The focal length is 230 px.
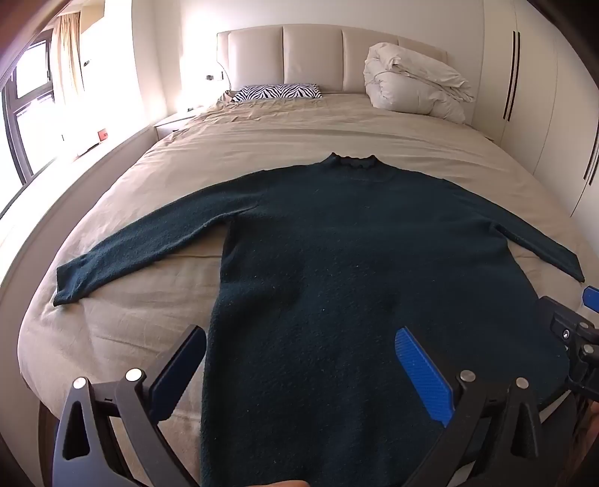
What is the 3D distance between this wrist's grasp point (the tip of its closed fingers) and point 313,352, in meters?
0.09

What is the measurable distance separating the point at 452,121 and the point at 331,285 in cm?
148.1

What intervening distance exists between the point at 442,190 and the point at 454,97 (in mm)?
1163

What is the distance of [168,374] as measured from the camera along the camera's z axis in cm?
6.7

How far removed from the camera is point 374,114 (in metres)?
0.94

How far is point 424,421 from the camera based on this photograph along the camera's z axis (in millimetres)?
140

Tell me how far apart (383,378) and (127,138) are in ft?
6.33

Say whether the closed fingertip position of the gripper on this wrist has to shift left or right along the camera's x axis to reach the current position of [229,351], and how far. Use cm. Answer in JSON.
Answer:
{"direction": "left", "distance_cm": 6.3}

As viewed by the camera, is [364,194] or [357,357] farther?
[364,194]

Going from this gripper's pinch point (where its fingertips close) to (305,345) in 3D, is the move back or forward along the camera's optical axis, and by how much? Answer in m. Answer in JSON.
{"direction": "forward", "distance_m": 0.072}

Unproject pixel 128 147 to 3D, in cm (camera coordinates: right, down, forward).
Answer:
(-123.0, -80.2, 119.0)

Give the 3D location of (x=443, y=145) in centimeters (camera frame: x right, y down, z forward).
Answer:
(53.0, -41.0, 64.4)

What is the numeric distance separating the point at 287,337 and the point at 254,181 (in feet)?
0.97

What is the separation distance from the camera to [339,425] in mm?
150

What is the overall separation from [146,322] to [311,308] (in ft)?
0.61

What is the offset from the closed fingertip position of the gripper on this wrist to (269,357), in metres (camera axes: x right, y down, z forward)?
(-0.026, 0.056, 0.063)

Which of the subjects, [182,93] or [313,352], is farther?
[182,93]

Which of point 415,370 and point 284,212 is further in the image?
point 284,212

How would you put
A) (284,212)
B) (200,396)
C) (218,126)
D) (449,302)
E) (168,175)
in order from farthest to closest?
1. (218,126)
2. (168,175)
3. (284,212)
4. (449,302)
5. (200,396)

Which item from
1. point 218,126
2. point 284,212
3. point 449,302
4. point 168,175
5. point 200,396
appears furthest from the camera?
point 218,126

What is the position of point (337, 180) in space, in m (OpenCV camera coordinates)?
(0.073, -0.142, 0.406)

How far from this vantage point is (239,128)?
28.09 inches

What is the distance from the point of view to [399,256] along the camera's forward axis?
275 millimetres

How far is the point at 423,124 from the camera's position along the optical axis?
840 mm

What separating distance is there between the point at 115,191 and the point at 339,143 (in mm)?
617

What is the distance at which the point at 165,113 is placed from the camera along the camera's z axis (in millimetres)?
1594

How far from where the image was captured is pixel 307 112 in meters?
0.89
